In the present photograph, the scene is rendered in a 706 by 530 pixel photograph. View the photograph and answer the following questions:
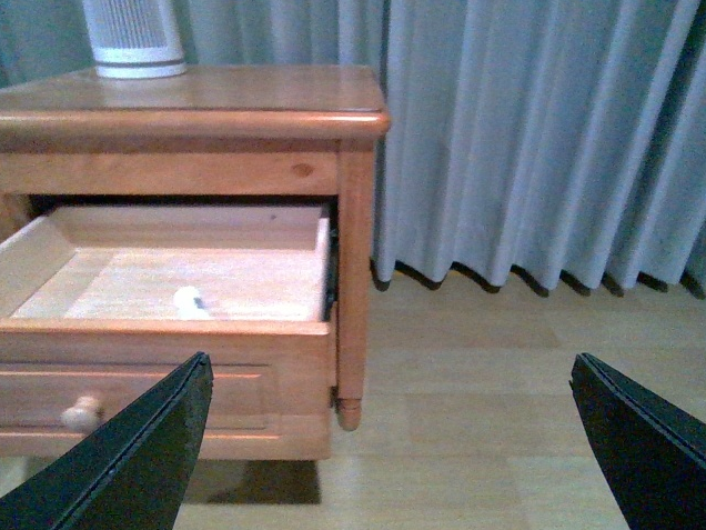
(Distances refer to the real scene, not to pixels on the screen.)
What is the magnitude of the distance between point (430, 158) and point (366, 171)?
488 millimetres

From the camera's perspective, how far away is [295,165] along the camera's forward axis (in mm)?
494

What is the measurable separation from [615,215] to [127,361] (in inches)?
39.09

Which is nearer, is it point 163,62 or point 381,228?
point 163,62

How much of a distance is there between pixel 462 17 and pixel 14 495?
0.907 metres

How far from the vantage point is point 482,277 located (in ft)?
3.680

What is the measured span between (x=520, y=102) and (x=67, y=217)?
79.7 cm

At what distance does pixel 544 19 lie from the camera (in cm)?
78.1

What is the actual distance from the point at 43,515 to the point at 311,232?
0.506m

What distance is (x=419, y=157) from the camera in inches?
36.72

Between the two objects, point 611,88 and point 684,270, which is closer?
point 611,88

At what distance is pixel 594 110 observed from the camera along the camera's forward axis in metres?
0.841

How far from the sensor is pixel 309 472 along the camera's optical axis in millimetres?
662

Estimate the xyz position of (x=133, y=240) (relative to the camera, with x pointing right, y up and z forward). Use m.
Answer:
(-0.272, 0.030, 0.546)

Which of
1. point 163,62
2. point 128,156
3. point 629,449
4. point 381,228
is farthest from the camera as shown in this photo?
point 381,228

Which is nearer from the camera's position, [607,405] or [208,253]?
[607,405]

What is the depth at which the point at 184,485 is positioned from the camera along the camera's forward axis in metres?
0.088

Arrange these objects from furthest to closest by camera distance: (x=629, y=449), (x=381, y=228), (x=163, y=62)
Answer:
(x=381, y=228) → (x=163, y=62) → (x=629, y=449)

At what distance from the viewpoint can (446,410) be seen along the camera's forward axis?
77.1 cm

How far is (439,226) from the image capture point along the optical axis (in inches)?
39.02

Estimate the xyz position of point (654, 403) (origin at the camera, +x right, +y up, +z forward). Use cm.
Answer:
(5.6, -2.6, 8.1)

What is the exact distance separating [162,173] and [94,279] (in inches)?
5.52

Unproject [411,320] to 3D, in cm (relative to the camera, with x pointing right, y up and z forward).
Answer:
(13.2, -12.6, 100.2)
